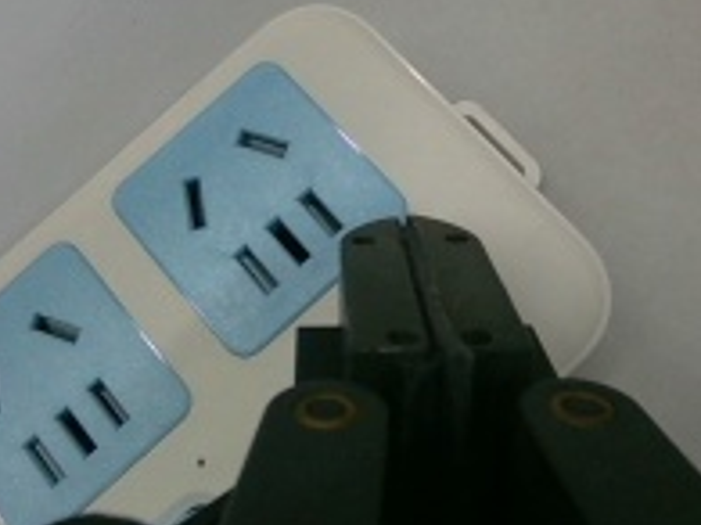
Operator: Estimate the distance from the camera to the point at (267, 372). Measure in meters. Digits only.
Robot: 0.113
Operator: Estimate the distance from the camera to the point at (670, 124). Measure in meters. Digits only.
Robot: 0.140
Operator: Estimate the distance from the camera to the point at (569, 512). Measure in meters. Digits only.
Robot: 0.061
Operator: Estimate the distance from the camera to the white power strip at (124, 321). Measure in meters. Digits only.
Robot: 0.117
Operator: Estimate the distance from the camera to the point at (59, 44). Measure in meters. Digits only.
Robot: 0.159
Operator: Estimate the distance from the camera to the point at (612, 490). Measure in meters. Digits only.
Robot: 0.061
Operator: Estimate the distance from the camera to the point at (479, 199). Measure in meters. Digits only.
Robot: 0.113
